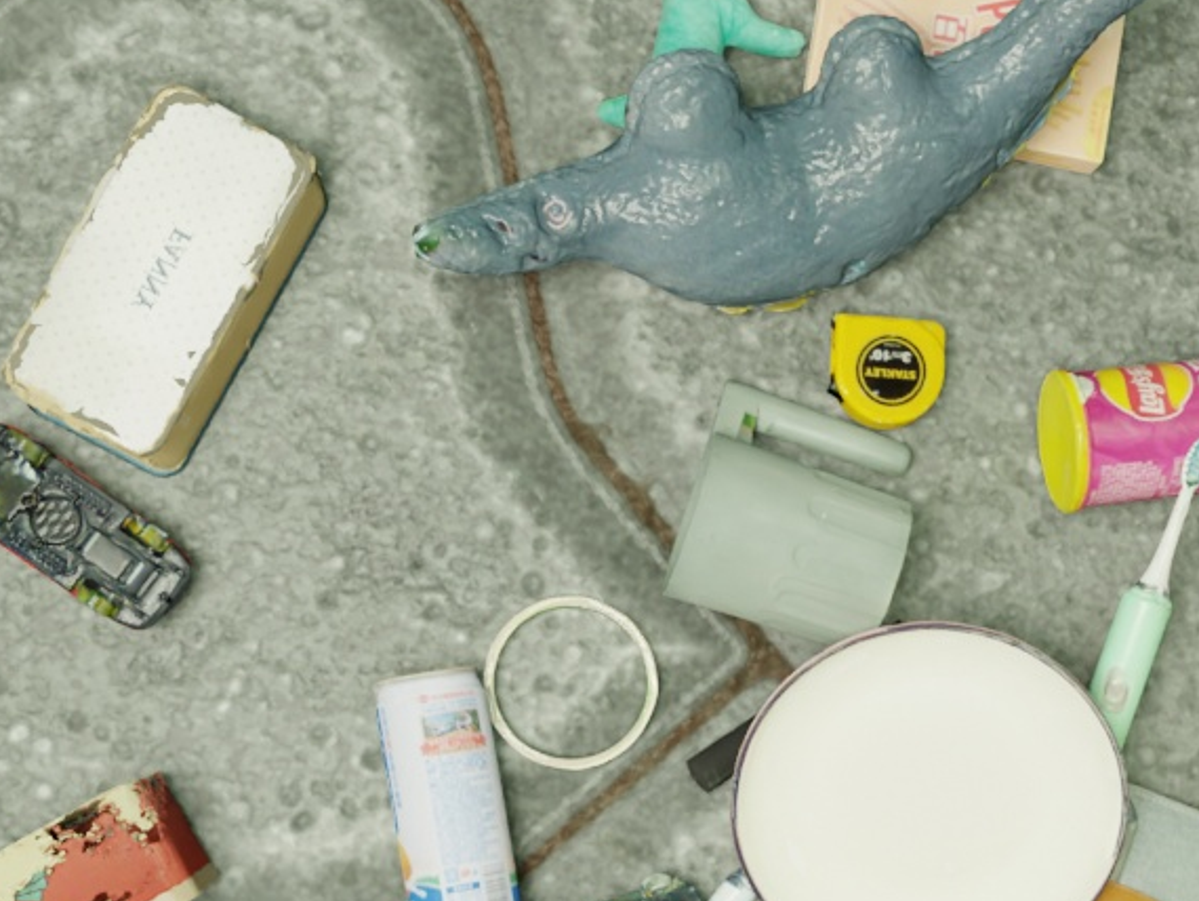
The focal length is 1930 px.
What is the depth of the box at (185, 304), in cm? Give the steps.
Opposite edges: (249, 121), (78, 435)
Physical size: about 17.0 cm
Size in pixels = sqrt((249 - 78)^2 + (435 - 121)^2) = 358 px
Depth = focal length * physical size / size in pixels = 1930 * 17.0 / 358 = 91.6 cm
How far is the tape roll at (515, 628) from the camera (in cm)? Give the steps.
Opposite edges: (481, 683), (661, 683)
Physical size: about 8.9 cm
Size in pixels = 661 - 481 = 180 px
Depth = focal length * physical size / size in pixels = 1930 * 8.9 / 180 = 95.4 cm
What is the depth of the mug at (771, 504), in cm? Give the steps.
Opposite edges: (691, 490), (905, 563)
Physical size: about 11.1 cm
Size in pixels = sqrt((905 - 691)^2 + (563 - 490)^2) = 226 px
Depth = focal length * physical size / size in pixels = 1930 * 11.1 / 226 = 94.8 cm
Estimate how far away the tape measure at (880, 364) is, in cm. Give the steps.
Opposite edges: (828, 369), (946, 369)
Physical size: about 5.9 cm
Size in pixels = 946 - 828 = 118 px
Depth = focal length * physical size / size in pixels = 1930 * 5.9 / 118 = 96.5 cm
